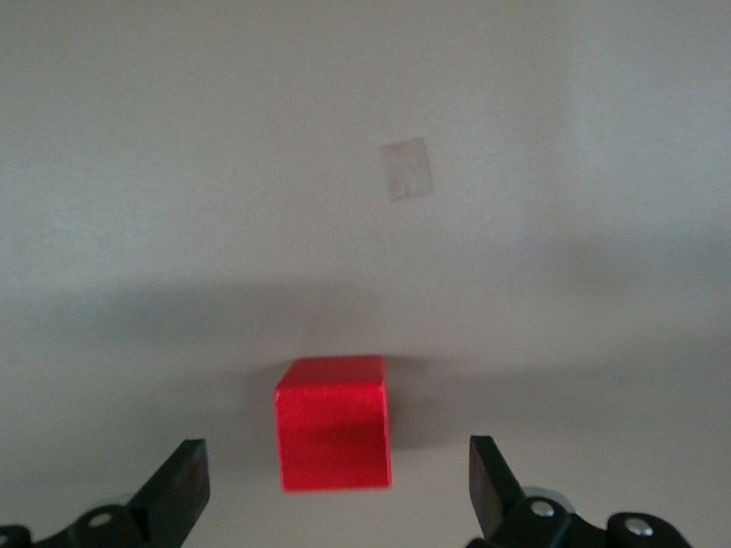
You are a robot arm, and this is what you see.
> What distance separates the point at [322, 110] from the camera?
Close to 22.2 cm.
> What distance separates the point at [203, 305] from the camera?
Close to 23.1 cm.
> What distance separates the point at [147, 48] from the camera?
Close to 22.0 cm.
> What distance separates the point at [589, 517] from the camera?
Close to 24.1 cm.
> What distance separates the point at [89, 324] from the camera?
Close to 23.3 cm.
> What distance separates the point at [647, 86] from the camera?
Close to 22.0 cm.
